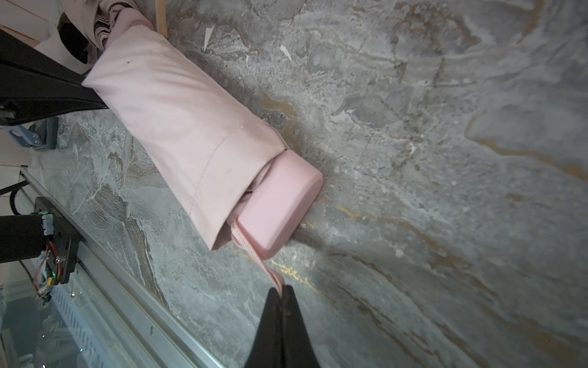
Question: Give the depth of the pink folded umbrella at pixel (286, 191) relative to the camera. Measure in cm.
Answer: roughly 9.5 centimetres

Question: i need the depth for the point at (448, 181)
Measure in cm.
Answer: roughly 9.0 centimetres

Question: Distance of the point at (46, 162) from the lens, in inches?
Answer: roughly 15.2 inches

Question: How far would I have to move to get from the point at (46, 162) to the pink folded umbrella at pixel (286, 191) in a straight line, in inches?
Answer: roughly 21.1 inches

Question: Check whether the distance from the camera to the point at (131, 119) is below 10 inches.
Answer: yes

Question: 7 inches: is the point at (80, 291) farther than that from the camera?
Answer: yes

